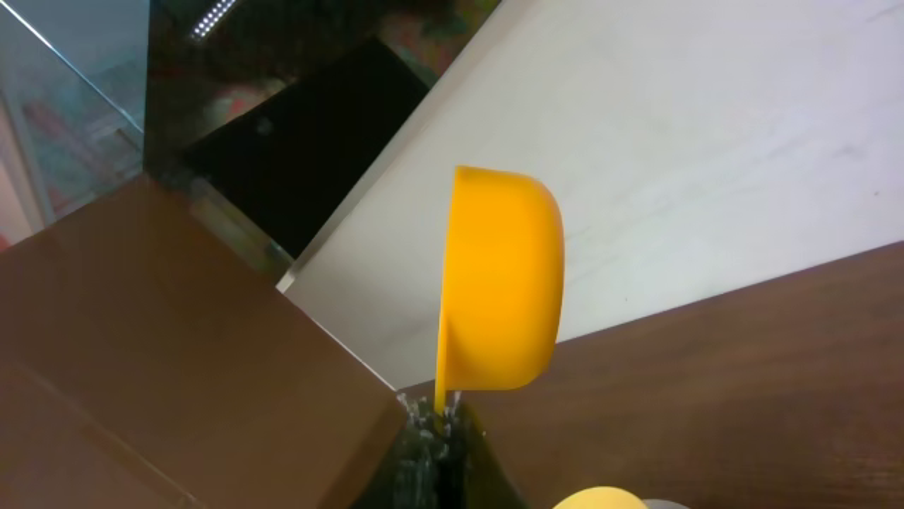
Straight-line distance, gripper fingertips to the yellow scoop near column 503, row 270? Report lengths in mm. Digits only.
35
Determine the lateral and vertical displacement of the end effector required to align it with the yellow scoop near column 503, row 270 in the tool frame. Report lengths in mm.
13 to the right; 24 up
